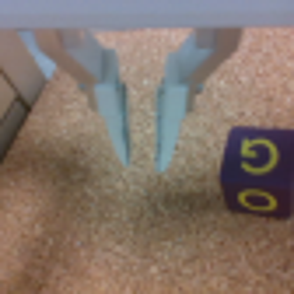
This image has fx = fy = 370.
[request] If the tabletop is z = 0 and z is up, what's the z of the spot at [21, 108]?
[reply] ~0.0 cm
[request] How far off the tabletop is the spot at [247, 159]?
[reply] ~3.5 cm
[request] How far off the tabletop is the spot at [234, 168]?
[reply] ~3.5 cm
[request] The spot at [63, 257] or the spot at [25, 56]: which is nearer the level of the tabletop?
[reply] The spot at [63, 257]
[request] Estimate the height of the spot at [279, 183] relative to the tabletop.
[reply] ~3.4 cm
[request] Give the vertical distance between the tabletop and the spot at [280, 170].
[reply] ~3.4 cm
